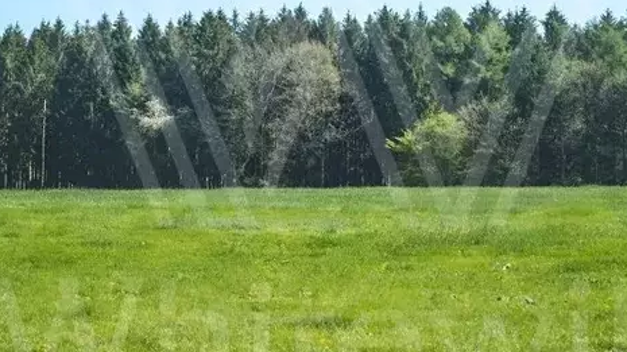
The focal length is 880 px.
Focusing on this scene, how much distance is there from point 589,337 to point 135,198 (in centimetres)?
4592

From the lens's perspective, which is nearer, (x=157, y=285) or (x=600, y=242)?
(x=157, y=285)

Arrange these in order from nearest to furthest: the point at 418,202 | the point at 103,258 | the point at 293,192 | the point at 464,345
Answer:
the point at 464,345, the point at 103,258, the point at 418,202, the point at 293,192

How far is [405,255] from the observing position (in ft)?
97.5

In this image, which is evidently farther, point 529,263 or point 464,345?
point 529,263

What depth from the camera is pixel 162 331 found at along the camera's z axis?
672 inches

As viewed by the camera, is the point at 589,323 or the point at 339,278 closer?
the point at 589,323

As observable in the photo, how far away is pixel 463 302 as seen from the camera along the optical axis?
20.4 meters

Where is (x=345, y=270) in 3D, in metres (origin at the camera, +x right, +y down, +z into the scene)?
(0.97, 2.78, 26.39)

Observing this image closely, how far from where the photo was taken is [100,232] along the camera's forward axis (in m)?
35.5

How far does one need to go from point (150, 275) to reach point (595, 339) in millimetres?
13384

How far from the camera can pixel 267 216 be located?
4371 cm

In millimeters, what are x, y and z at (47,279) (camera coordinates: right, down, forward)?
(-7318, 2837, 24779)

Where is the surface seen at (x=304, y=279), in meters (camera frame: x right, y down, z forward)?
(-0.25, 2.83, 24.54)

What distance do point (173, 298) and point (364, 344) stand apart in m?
6.95

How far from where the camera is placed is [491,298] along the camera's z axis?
20.9 metres

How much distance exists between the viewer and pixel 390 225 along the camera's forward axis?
3767 centimetres

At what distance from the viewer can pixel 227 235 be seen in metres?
35.0

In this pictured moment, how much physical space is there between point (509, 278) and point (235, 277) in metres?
7.57

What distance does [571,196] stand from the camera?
5565 centimetres

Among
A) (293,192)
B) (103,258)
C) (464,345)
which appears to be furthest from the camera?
(293,192)

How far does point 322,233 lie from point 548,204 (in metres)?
16.9

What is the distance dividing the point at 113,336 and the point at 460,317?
23.1 ft
